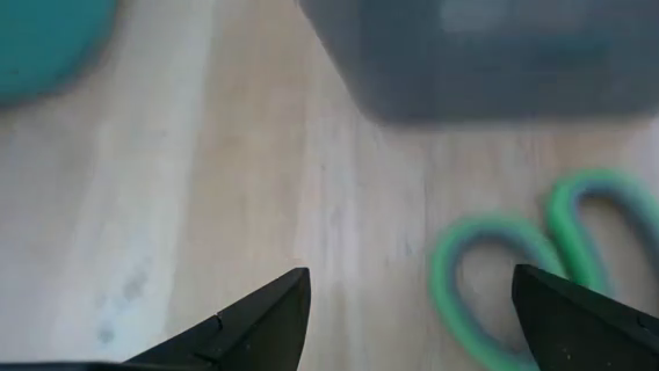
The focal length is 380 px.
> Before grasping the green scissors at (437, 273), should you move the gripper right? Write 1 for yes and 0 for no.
1
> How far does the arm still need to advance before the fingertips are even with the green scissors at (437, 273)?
15 millimeters
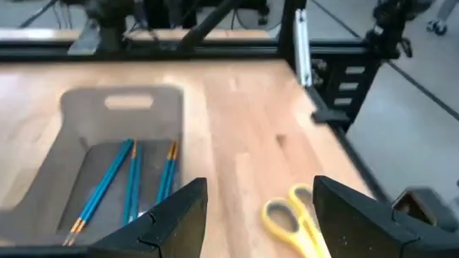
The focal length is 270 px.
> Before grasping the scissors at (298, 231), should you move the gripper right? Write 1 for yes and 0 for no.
1
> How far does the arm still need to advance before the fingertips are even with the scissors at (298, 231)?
132 millimeters
